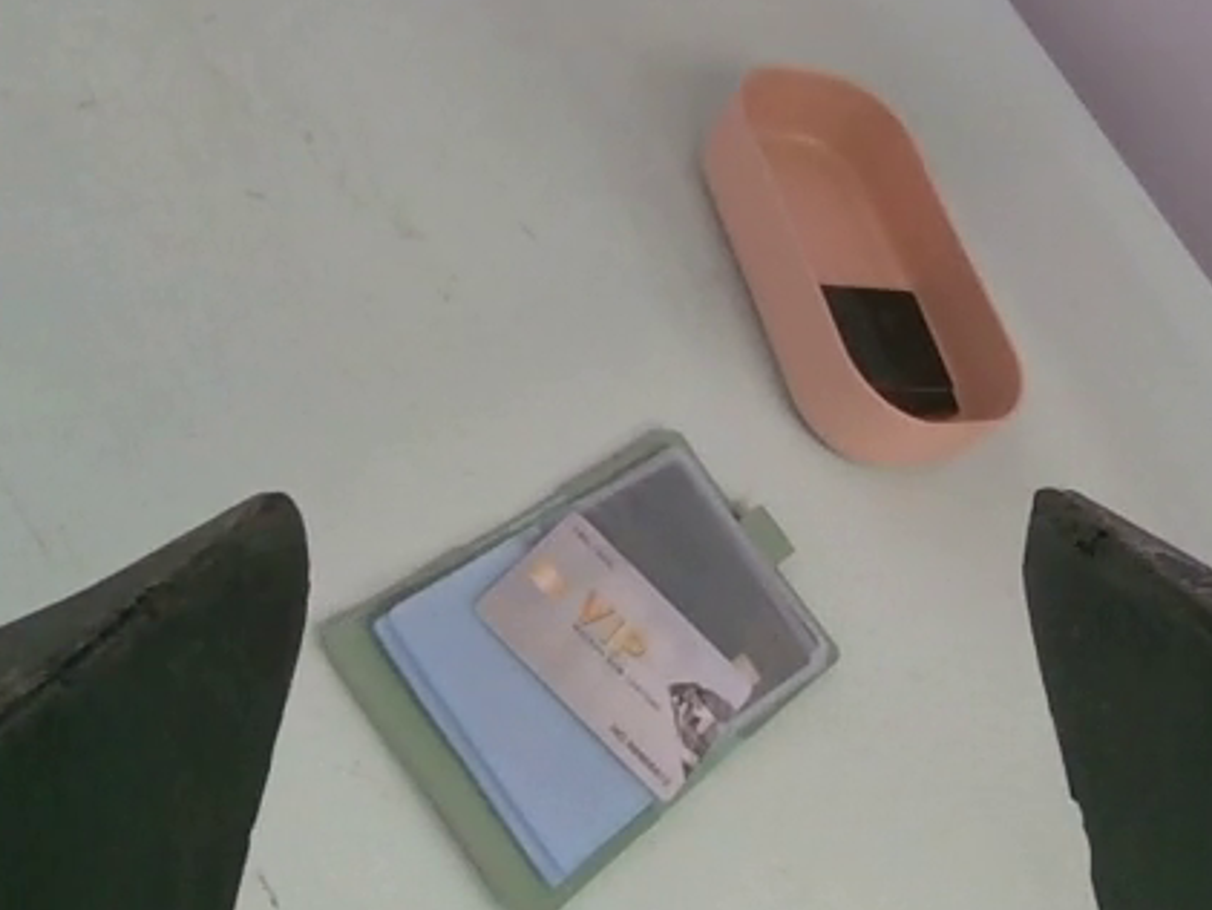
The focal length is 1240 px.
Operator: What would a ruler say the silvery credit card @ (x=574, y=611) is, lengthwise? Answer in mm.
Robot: around 86 millimeters
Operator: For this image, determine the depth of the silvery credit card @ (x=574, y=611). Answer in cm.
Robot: around 40.6 centimeters
